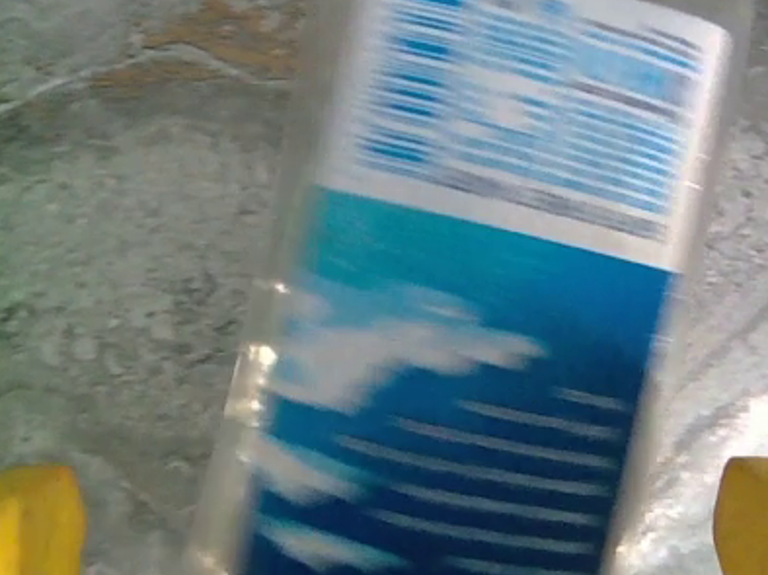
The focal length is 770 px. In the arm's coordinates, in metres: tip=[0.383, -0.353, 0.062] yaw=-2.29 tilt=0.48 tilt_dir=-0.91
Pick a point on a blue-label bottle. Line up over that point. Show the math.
Blue-label bottle: at (494, 295)
Going straight down, the gripper lands at: (396, 505)
Gap right in the picture ≈ 0.008 m
Gap up in the picture ≈ 0.027 m
Picture right, in the arm's axes = (cos(yaw), sin(yaw)) = (cos(-2.29), sin(-2.29)) = (-0.659, -0.752)
Picture up, in the arm's axes = (-sin(yaw), cos(yaw)) = (0.752, -0.659)
Move = gap right × picture right + gap up × picture up = 0.008 × (-0.659, -0.752) + 0.027 × (0.752, -0.659) = (0.015, -0.024) m
New position = tip + move = (0.383, -0.353) + (0.015, -0.024) = (0.398, -0.377) m
Length of the move = √(0.015² + (-0.024)²) = 0.028 m
Already lined up (within 0.02 m)? 0.028 ≥ 0.02, so no
